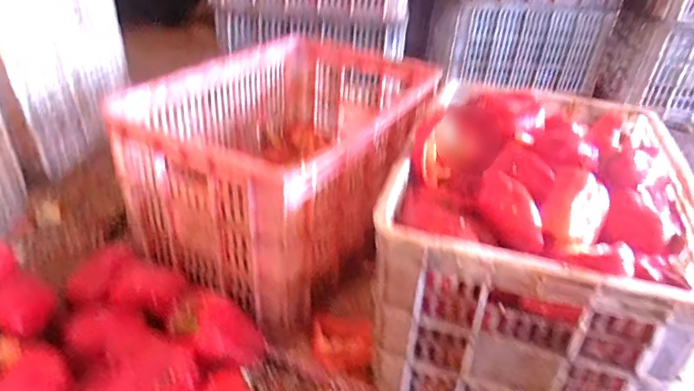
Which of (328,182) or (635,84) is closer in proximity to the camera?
(328,182)

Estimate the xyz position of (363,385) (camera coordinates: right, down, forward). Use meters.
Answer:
(0.023, 0.262, 0.668)

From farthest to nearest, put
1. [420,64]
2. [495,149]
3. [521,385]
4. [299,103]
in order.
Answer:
[299,103] → [420,64] → [495,149] → [521,385]

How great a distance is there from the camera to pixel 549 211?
0.53 metres

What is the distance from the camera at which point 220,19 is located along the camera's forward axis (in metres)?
1.29

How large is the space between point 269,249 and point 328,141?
0.53m

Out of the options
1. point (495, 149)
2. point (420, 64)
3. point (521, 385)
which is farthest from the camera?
point (420, 64)

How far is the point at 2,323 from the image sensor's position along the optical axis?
629mm

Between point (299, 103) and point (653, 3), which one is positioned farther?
point (653, 3)

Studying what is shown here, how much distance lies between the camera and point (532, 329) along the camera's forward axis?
504mm

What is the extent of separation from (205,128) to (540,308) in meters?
0.64

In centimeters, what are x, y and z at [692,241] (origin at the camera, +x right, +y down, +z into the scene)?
(40.1, 5.4, 56.1)

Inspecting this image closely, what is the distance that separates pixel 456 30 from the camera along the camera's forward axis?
5.199ft

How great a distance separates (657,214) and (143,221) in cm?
70.7

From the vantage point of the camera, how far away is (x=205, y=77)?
85.5cm

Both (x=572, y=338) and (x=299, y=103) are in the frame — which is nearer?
(x=572, y=338)

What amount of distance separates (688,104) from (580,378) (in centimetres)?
134.7

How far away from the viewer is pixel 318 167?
592 millimetres

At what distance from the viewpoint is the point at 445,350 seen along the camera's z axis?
0.56 meters

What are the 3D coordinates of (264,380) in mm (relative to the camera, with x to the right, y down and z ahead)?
(-114, 257, 672)

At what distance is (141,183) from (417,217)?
1.333ft

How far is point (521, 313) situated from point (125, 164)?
1.873ft

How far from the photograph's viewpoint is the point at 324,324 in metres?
0.70
